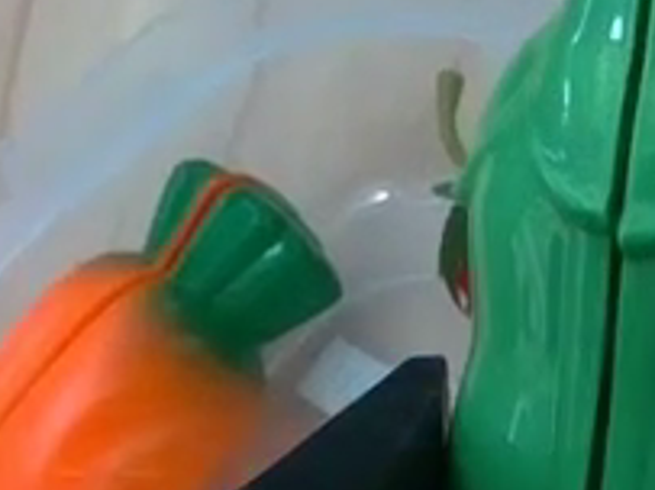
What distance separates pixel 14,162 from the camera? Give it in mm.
245 mm, roughly.
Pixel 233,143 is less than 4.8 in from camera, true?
No.
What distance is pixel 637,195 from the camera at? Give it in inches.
It's about 3.2 in away.
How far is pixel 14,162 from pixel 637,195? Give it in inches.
Somewhere around 7.4 in.
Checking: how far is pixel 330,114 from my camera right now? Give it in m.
Approximately 0.214 m.
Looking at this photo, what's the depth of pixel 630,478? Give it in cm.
Close to 8.0 cm.
